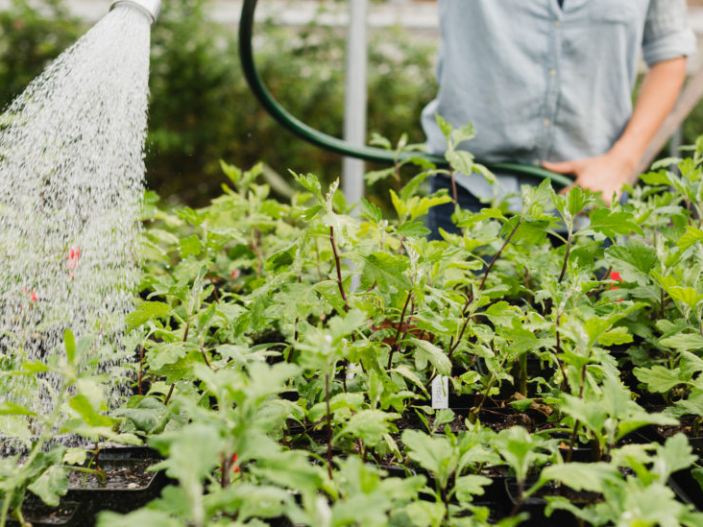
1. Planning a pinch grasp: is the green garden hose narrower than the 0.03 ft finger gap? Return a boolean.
false
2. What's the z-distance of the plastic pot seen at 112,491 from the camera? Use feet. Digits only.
4.5
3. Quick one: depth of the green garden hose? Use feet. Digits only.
7.6
